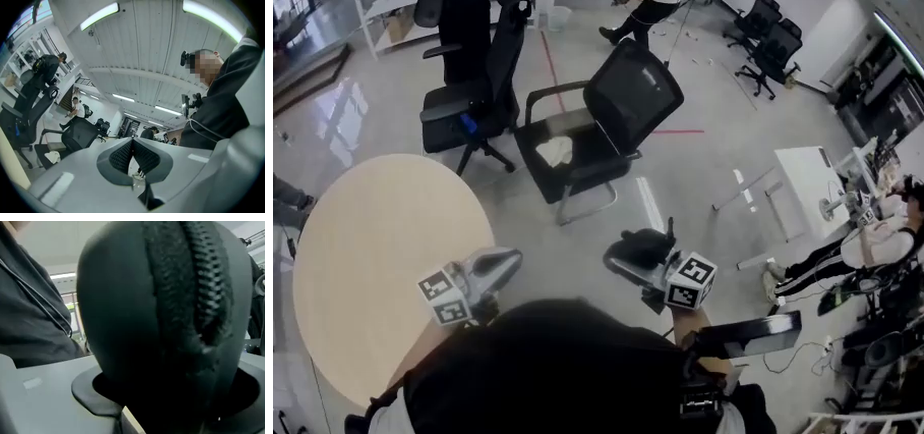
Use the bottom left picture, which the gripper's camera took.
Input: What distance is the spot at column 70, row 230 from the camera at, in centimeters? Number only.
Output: 181.2
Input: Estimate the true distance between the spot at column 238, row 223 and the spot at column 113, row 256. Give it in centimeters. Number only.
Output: 383.3
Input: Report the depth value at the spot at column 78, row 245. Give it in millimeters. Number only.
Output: 2370
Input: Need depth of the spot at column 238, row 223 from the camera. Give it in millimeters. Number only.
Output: 1472
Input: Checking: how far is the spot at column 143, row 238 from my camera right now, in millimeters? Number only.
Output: 48
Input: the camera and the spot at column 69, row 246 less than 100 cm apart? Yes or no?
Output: no
